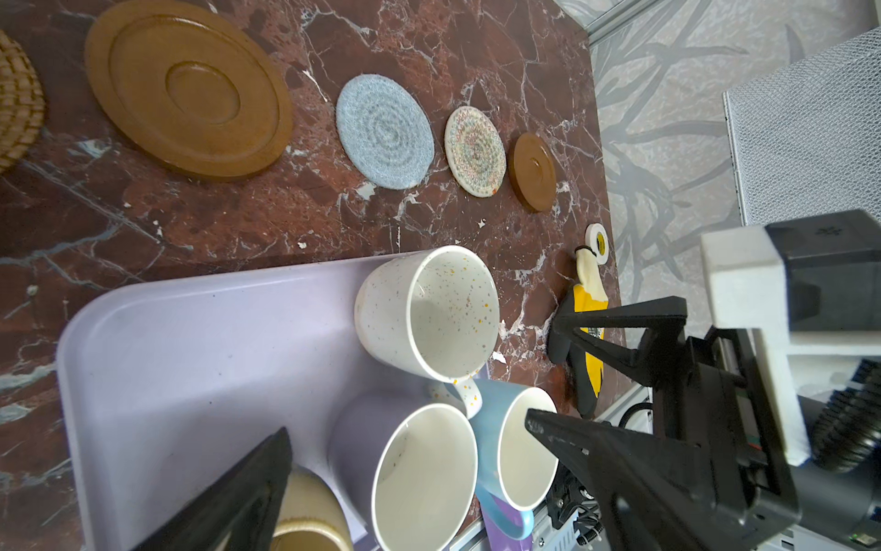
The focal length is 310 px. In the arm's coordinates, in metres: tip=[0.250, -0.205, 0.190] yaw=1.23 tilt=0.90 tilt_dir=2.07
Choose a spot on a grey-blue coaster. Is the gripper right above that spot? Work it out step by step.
Grey-blue coaster: pixel (383, 129)
Going straight down, the gripper lands at: (279, 379)
Gap right in the image ≈ 0.075 m
Gap up in the image ≈ 0.213 m
Image right, in the arm's axes = (cos(yaw), sin(yaw)) = (cos(1.23), sin(1.23)) = (0.334, 0.942)
Image up, in the arm's axes = (-sin(yaw), cos(yaw)) = (-0.942, 0.334)
Move = gap right × image right + gap up × image up = 0.075 × (0.334, 0.942) + 0.213 × (-0.942, 0.334) = (-0.176, 0.142) m
Goal = tip + move = (0.250, -0.205) + (-0.176, 0.142) = (0.074, -0.063) m
Length of the move = √((-0.176)² + 0.142²) = 0.226 m
Lined up (within 0.02 m)? 0.226 ≥ 0.02, so no
